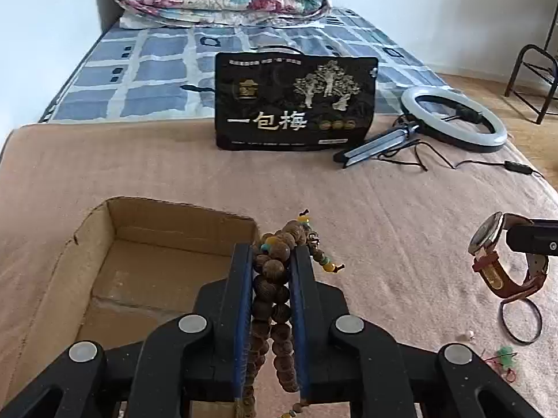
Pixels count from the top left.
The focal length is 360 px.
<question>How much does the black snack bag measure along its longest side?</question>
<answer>The length of the black snack bag is about 23.7 centimetres.</answer>
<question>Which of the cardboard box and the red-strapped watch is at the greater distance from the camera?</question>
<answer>Between the red-strapped watch and the cardboard box, the one that lies farther from the camera is the cardboard box.</answer>
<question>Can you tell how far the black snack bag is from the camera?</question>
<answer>The photo places the black snack bag at a depth of 49.9 centimetres.</answer>
